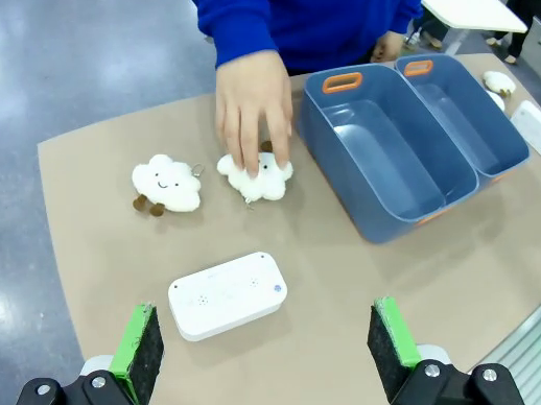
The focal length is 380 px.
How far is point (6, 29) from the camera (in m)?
1.813
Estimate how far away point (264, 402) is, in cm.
42.2
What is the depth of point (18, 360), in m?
1.067
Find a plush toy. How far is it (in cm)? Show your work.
Pixel: (165, 183)
Edge pixels: (134, 186), (200, 183)
Size in pixels = sqrt((200 - 134)^2 + (186 - 183)^2) = 66 px
Physical size: about 9.2 cm
Distance = focal length * physical size / size in pixels = 380 * 9.2 / 66 = 53.0 cm
